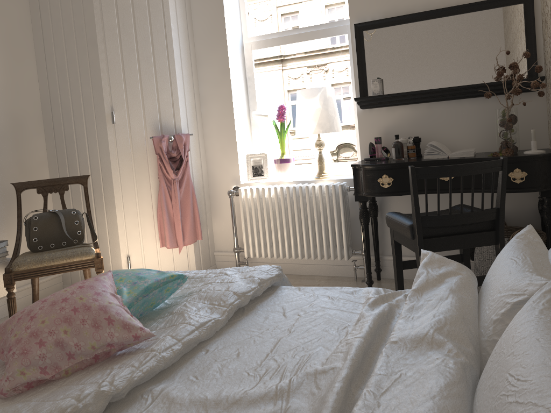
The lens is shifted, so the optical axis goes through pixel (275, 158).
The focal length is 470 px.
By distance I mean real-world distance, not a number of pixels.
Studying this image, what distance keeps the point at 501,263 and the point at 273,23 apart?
2.85m

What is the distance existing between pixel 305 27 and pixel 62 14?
175cm

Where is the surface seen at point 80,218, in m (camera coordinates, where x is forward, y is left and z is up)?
(2.91, 1.19, -0.37)

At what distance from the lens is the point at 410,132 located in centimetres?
310

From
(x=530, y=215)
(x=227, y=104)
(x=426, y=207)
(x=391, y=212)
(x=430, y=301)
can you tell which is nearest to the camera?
(x=430, y=301)

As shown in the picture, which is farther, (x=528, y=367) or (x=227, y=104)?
(x=227, y=104)

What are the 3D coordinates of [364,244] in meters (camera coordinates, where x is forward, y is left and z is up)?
(2.96, -0.56, -0.53)

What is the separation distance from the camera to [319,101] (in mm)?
3298

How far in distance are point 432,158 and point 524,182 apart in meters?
0.50

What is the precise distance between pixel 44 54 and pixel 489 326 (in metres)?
3.43

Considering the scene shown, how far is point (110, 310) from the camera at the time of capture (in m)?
1.28

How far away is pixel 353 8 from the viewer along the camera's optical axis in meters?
3.18

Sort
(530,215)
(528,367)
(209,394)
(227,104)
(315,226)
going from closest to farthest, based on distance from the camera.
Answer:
1. (528,367)
2. (209,394)
3. (530,215)
4. (315,226)
5. (227,104)

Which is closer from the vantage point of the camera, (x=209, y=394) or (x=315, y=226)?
(x=209, y=394)

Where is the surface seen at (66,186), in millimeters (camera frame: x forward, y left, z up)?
(3155, 1386, -184)

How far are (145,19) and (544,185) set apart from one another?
2.74m

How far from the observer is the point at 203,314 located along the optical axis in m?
1.44

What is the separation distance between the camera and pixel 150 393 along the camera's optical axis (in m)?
1.09

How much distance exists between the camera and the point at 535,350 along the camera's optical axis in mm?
716

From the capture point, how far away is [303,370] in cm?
115

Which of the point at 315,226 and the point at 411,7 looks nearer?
the point at 411,7

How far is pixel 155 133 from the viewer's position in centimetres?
342

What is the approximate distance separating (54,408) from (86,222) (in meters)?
2.67
